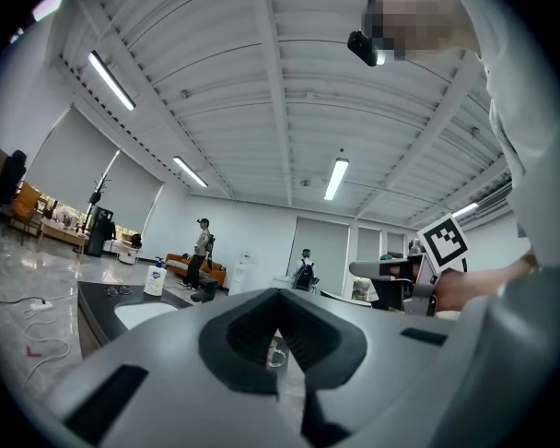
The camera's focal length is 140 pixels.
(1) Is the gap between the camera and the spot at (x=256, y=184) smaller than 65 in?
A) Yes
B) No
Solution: B)
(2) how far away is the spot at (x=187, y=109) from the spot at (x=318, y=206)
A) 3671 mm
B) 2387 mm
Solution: A)
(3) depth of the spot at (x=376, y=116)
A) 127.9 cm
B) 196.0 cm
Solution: A)
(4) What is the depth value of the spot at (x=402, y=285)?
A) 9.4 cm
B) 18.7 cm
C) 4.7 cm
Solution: B)
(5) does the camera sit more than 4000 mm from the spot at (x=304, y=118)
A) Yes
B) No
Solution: B)
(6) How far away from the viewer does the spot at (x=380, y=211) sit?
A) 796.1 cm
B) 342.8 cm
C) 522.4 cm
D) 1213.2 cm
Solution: B)
